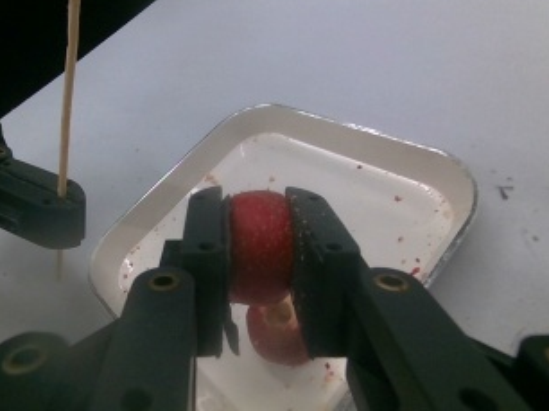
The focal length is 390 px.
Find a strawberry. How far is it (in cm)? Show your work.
Location: (259, 210)
Edges: (261, 191), (261, 304)
Apparent span = 304 - 191 = 113 px
Actual span: about 2.7 cm
Depth = focal length * actual span / apparent span = 390 * 2.7 / 113 = 9.3 cm
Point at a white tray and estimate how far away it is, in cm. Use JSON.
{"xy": [399, 191], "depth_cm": 18.5}
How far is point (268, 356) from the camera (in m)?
0.147
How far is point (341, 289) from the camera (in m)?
0.074
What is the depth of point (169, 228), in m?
0.229
